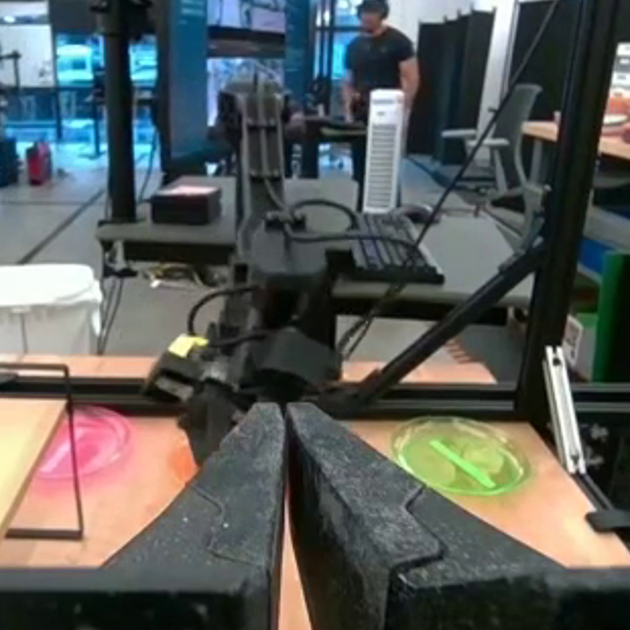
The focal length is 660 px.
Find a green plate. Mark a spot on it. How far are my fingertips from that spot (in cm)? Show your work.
Where the fingertips would meet: at (286, 435), depth ≈ 11.0 cm
Green plate: at (456, 454), depth ≈ 75.8 cm
Forward = object depth - fingertip depth = 75.8 - 11.0 = 64.8 cm
Right of the fingertips ≈ 25.6 cm
Down from the fingertips ≈ 13.6 cm
Distance = √(forward² + right² + down²) = √(64.8² + 25.6² + 13.6²) = 71.0 cm
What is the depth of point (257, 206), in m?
0.652
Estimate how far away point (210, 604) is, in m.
0.035
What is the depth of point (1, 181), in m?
5.527
